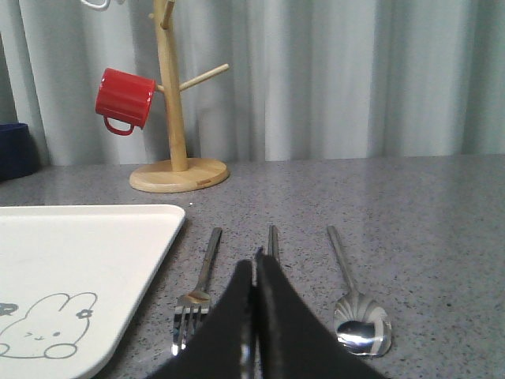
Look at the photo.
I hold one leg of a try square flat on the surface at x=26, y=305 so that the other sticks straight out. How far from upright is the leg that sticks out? 0 deg.
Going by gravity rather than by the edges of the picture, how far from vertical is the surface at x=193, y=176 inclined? 88 deg.
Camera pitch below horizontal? 20 deg.
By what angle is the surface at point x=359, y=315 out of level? 7 deg.
